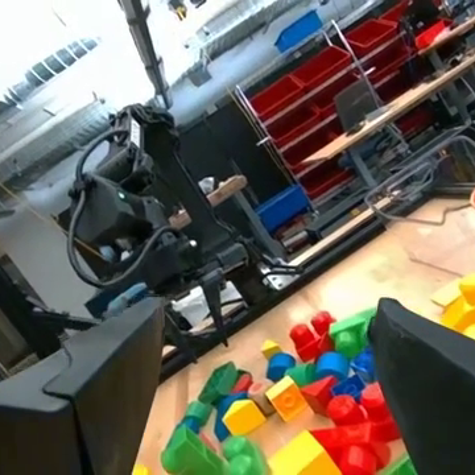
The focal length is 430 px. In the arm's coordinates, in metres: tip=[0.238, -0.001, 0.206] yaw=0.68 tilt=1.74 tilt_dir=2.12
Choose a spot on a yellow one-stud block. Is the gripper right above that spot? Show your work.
Yellow one-stud block: at (244, 417)
Where the gripper would land: below the image
Error right in the image ≈ -0.132 m
Error up in the image ≈ 0.333 m
Image right, in the arm's axes = (cos(yaw), sin(yaw)) = (cos(0.68), sin(0.68)) = (0.778, 0.629)
Image up, in the arm's axes = (-sin(yaw), cos(yaw)) = (-0.629, 0.778)
Move = error right × image right + error up × image up = -0.132 × (0.778, 0.629) + 0.333 × (-0.629, 0.778) = (-0.312, 0.176) m
Goal = tip + move = (0.238, -0.001) + (-0.312, 0.176) = (-0.074, 0.175) m
Length of the move = √((-0.312)² + 0.176²) = 0.358 m
Lined up (within 0.02 m)? 0.358 ≥ 0.02, so no
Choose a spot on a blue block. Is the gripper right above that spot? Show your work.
Blue block: at (331, 364)
Where the gripper would land: below the image
Error right in the image ≈ -0.019 m
Error up in the image ≈ 0.329 m
Image right, in the arm's axes = (cos(yaw), sin(yaw)) = (cos(0.68), sin(0.68)) = (0.778, 0.629)
Image up, in the arm's axes = (-sin(yaw), cos(yaw)) = (-0.629, 0.778)
Move = error right × image right + error up × image up = -0.019 × (0.778, 0.629) + 0.329 × (-0.629, 0.778) = (-0.222, 0.244) m
Goal = tip + move = (0.238, -0.001) + (-0.222, 0.244) = (0.016, 0.243) m
Length of the move = √((-0.222)² + 0.244²) = 0.330 m
Lined up (within 0.02 m)? 0.330 ≥ 0.02, so no
